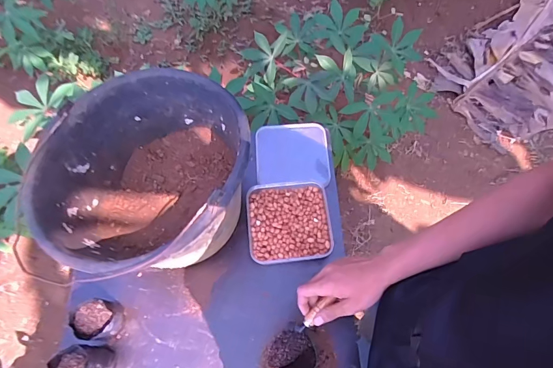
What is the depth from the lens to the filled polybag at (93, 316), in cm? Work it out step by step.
Opposite edges: (69, 319), (124, 319)
Actual size across the view ≈ 9.1 cm
Size in the image = 124 - 69 = 55 px
Focal length ≈ 360 px
Depth = focal length · actual size / size in the image = 360 · 9.1 / 55 = 59.6 cm
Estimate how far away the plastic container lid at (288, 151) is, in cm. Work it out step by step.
Opposite edges: (255, 156), (330, 156)
Actual size across the view ≈ 15.4 cm
Size in the image = 330 - 255 = 75 px
Depth = focal length · actual size / size in the image = 360 · 15.4 / 75 = 73.9 cm
